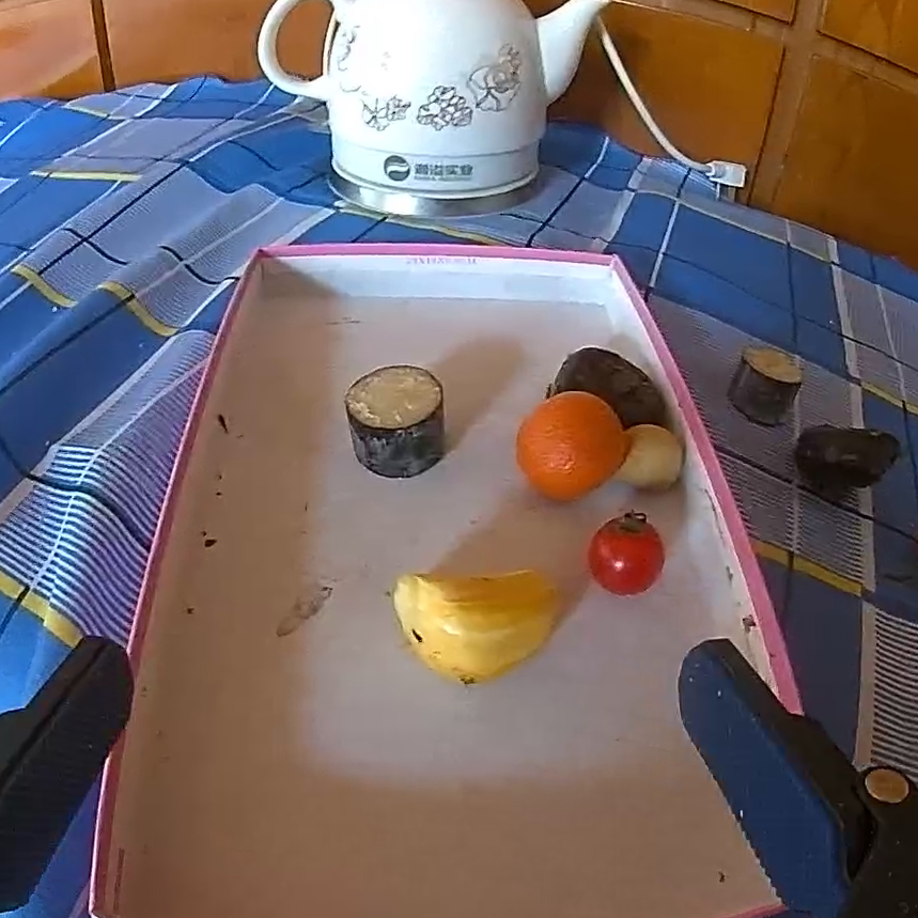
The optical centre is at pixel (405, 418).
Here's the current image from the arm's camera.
Locate the dark cylinder in 3D relative to the camera. Output x, y, z in cm, where the axes are x forward, y right, z down.
(23.4, -0.3, -0.9)
Taking the camera as the origin, where is the white floral electric kettle? Express it as x, y, z in cm along x forward, y right, z down.
(35.7, 2.0, -21.0)
